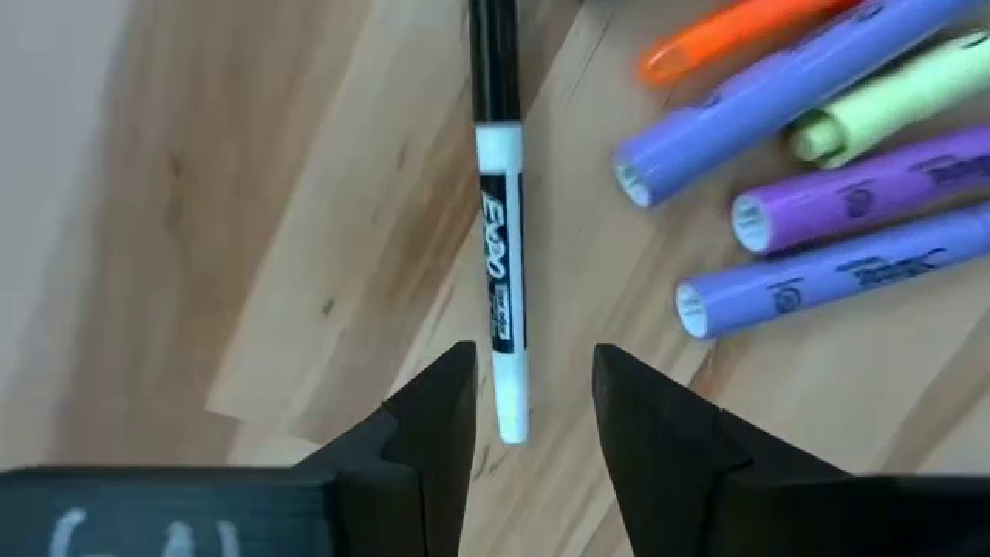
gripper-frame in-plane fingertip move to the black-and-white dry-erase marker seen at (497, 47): 1 cm left / 7 cm up
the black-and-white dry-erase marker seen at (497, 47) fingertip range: 7 cm
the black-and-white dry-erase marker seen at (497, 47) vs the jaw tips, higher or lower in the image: higher
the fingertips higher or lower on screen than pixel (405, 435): higher
